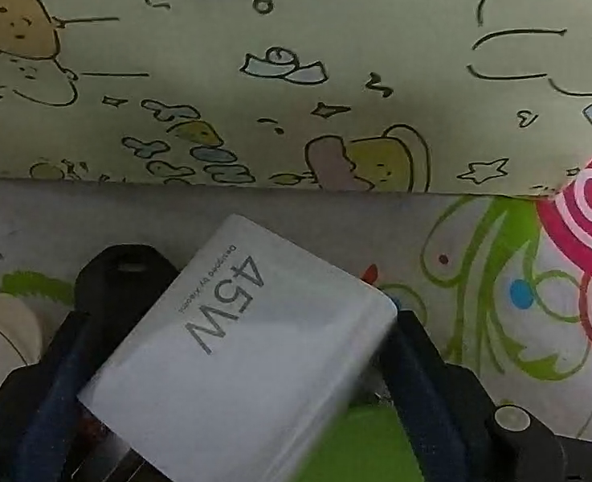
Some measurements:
The distance between the camera and the point at <357, 439> comes out to 11.3 cm.
The point at <115, 394> lies at roughly 9.1 cm from the camera.
The point at <467, 66> sits 8.2 cm from the camera.
From the camera, the point at <295, 227> is more distant than the point at <333, 317> by 3.9 cm.
Taking depth into account, the point at <117, 417> and the point at <295, 227> are 7.2 cm apart.
